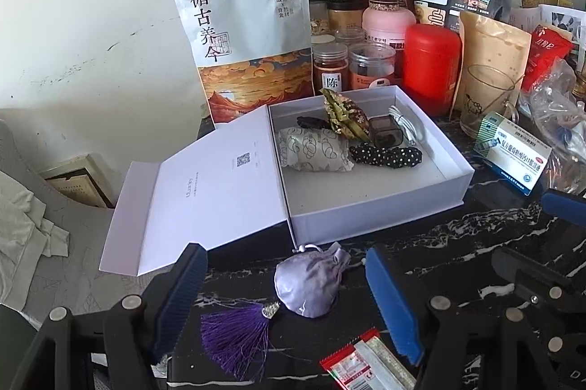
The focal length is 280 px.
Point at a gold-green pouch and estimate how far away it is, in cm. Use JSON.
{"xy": [343, 113], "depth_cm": 38.4}
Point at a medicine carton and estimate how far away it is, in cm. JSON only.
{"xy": [512, 155], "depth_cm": 30.0}
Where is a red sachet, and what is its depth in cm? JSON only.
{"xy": [368, 380], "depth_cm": 18.1}
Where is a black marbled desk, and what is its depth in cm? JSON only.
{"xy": [449, 241], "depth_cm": 27.9}
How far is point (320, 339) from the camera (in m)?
0.227
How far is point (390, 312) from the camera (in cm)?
8.0
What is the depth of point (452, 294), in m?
0.232
